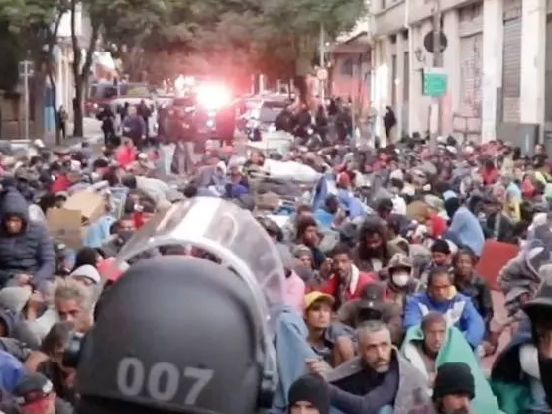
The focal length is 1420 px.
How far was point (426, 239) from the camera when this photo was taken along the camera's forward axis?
13.6 meters

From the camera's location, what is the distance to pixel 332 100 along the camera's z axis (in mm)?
45153

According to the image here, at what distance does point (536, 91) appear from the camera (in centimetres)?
2793

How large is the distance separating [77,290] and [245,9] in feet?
148

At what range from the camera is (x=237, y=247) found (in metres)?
2.90

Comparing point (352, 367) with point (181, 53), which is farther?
point (181, 53)

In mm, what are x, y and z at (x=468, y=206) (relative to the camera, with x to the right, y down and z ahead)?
(2235, -4, 17017)

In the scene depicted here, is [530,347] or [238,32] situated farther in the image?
[238,32]

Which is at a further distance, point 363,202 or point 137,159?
point 137,159

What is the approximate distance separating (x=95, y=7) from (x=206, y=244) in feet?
108

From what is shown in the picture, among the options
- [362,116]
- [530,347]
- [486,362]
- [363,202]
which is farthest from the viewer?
[362,116]

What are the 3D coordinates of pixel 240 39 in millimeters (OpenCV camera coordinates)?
(-1323, -6169, 52455)

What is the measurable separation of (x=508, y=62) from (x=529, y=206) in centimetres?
1476

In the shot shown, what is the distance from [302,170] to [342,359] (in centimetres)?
1545

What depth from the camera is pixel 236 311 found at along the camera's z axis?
2.04 meters

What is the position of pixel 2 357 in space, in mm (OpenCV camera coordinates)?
(-1449, 798, 7445)

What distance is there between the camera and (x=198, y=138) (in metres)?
30.8

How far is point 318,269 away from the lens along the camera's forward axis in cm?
1157

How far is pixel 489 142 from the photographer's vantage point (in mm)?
29469

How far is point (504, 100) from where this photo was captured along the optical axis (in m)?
31.2

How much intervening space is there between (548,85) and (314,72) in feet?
106

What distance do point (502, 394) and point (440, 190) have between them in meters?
12.3

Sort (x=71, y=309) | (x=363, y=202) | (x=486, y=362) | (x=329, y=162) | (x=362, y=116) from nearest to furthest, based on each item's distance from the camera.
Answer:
(x=71, y=309) < (x=486, y=362) < (x=363, y=202) < (x=329, y=162) < (x=362, y=116)
